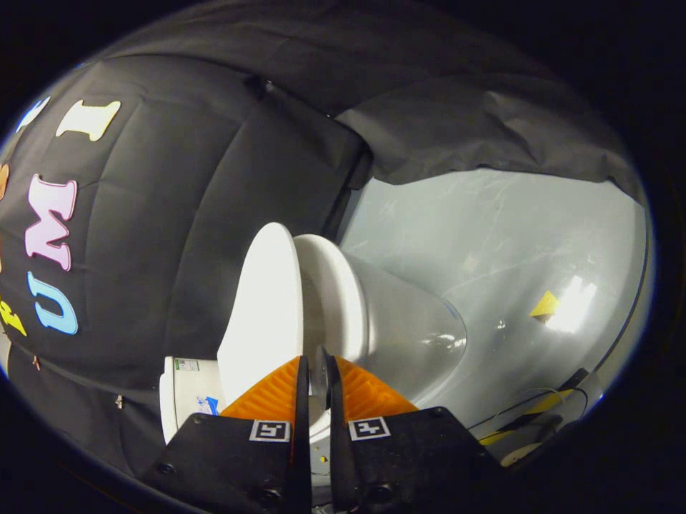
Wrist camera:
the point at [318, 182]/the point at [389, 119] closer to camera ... point at [389, 119]
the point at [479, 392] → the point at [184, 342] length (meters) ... 1.045
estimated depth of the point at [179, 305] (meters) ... 0.682
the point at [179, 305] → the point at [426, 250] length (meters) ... 0.858
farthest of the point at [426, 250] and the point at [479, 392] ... point at [426, 250]
